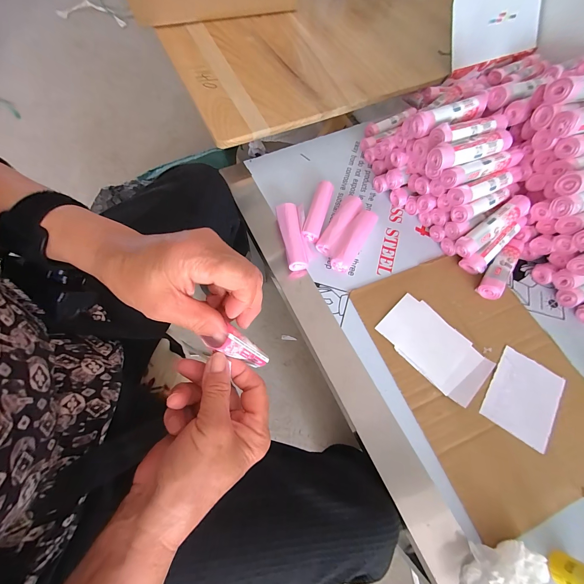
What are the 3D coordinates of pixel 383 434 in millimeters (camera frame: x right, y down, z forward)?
(116, 180, 346)

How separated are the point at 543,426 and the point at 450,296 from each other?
191 millimetres

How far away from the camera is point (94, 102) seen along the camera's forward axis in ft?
4.703

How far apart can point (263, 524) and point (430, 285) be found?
0.371m

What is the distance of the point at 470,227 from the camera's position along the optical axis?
1.354 feet

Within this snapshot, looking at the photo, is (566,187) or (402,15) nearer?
(566,187)

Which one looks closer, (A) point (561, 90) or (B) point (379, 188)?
(A) point (561, 90)

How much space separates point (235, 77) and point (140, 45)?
1.490 m

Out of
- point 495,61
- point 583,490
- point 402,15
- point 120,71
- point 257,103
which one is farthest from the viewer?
point 120,71

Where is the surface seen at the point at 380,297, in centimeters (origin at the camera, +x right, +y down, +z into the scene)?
(13.3, 0.9, 41.0)

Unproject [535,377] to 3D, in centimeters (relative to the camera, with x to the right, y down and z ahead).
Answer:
(32.4, 11.4, 36.4)

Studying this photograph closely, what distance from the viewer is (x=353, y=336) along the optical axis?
39.4cm

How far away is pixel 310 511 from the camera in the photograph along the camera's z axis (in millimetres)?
279

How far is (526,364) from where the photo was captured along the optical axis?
0.371 meters

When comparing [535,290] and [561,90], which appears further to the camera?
[535,290]

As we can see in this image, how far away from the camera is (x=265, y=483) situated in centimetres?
29.2

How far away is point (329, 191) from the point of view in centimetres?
47.8

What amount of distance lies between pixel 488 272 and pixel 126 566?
49.7cm

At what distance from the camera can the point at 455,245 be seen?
0.413 m

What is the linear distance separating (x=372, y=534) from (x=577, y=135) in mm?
522

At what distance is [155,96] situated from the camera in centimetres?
136.3

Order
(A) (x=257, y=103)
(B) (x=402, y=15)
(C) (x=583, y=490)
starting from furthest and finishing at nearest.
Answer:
(B) (x=402, y=15) > (A) (x=257, y=103) > (C) (x=583, y=490)

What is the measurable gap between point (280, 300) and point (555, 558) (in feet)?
2.299
